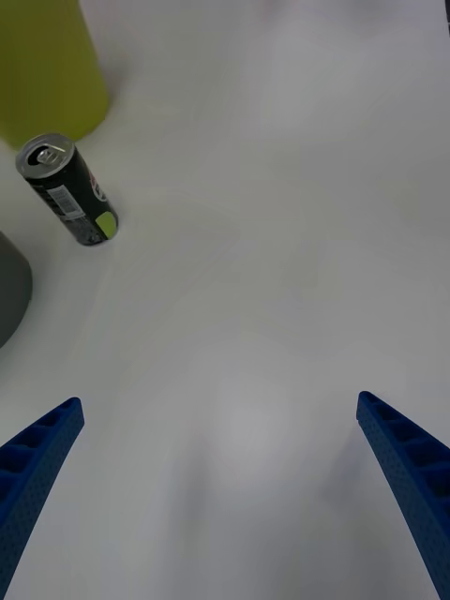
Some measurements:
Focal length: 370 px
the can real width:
4.9 cm
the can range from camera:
31.7 cm
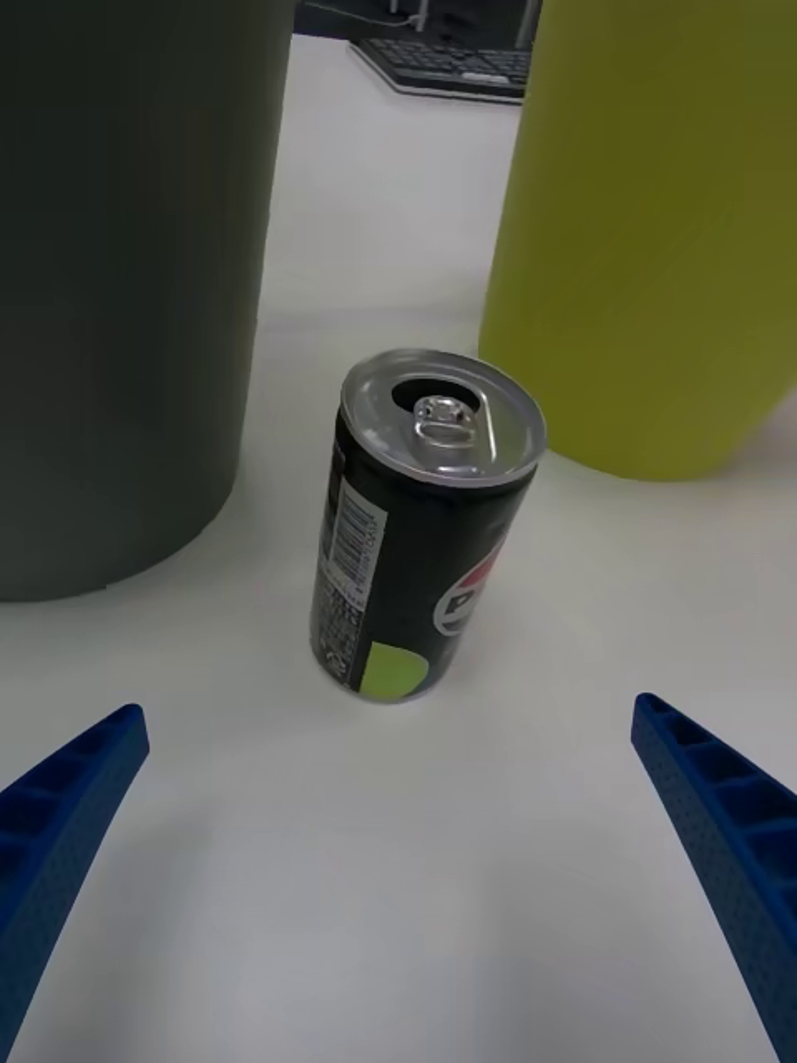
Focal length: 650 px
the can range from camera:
15.6 cm
